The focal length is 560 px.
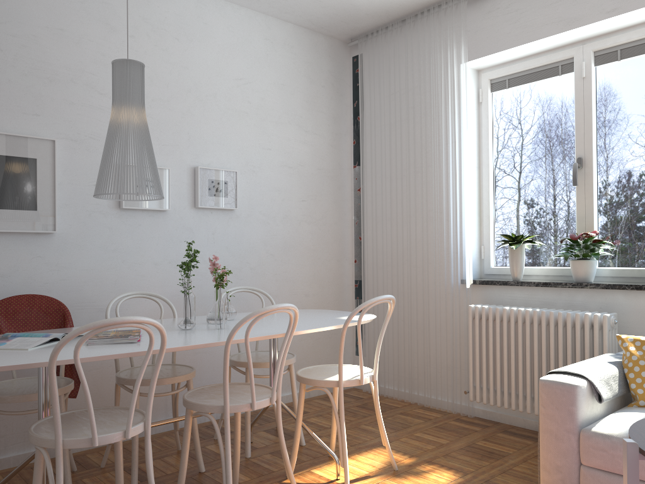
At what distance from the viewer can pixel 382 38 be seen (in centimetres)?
434

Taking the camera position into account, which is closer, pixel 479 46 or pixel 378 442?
pixel 378 442

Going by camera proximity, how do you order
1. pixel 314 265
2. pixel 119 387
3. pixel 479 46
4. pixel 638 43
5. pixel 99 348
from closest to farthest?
pixel 99 348, pixel 119 387, pixel 638 43, pixel 479 46, pixel 314 265

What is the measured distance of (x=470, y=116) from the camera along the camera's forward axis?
13.1 feet

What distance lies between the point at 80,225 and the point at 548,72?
3.12 m

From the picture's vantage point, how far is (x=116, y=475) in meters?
2.22

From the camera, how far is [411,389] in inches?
163

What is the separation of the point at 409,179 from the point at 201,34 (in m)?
1.78

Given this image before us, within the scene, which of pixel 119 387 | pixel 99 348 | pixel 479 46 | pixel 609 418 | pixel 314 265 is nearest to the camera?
pixel 99 348

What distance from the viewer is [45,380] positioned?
2224mm

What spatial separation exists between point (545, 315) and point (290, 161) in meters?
2.15

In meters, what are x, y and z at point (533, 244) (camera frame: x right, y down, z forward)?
(1.43, -0.05, 3.80)

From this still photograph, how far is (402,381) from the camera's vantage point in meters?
4.25

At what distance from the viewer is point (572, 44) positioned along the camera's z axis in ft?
11.7

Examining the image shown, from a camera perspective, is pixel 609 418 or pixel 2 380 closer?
pixel 609 418

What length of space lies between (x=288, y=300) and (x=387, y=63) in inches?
78.4

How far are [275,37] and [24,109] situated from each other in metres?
1.92

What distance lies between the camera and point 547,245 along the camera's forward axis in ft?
12.2

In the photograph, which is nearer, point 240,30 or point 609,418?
point 609,418

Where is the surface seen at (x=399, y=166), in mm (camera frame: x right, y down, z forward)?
(587, -651, 4246)

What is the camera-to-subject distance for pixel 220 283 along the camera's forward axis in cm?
288

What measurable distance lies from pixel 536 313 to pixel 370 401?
1522 millimetres

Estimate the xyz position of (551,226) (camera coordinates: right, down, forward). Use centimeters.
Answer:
(152, -17, 370)
